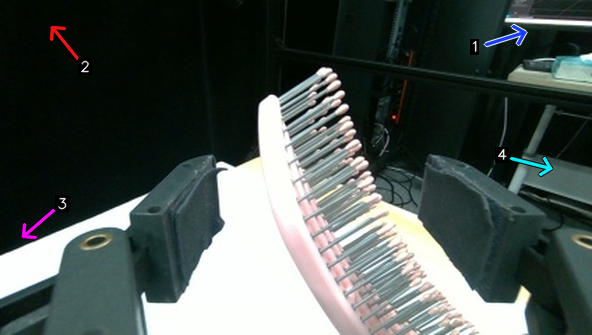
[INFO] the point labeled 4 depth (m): 1.3
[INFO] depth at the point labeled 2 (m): 0.8
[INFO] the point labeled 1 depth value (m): 1.5
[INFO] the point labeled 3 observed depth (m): 0.9
